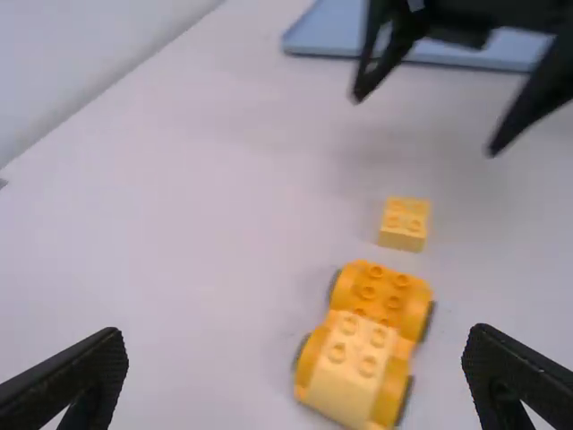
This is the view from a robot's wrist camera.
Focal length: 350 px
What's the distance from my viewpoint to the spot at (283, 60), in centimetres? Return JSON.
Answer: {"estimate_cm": 48.8}
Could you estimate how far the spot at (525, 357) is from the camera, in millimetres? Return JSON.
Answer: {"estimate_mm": 72}
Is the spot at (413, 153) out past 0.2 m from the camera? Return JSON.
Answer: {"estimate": true}
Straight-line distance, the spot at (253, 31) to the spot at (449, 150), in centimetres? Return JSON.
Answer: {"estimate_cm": 40.5}
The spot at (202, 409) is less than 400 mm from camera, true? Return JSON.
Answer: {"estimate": true}
